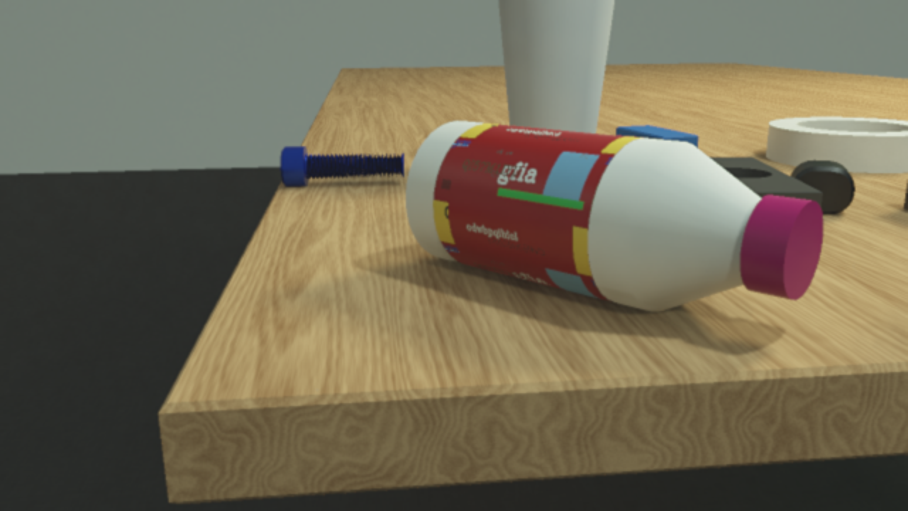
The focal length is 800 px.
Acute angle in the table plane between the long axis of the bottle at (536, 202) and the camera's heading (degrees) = 47
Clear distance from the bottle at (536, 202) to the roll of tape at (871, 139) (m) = 0.289
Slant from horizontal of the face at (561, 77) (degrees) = 84
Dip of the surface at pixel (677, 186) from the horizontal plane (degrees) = 49
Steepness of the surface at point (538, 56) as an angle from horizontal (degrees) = 84
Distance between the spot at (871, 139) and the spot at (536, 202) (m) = 0.352
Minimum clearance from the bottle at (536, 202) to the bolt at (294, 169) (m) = 0.146
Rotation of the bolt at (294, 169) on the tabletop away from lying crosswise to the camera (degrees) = 2
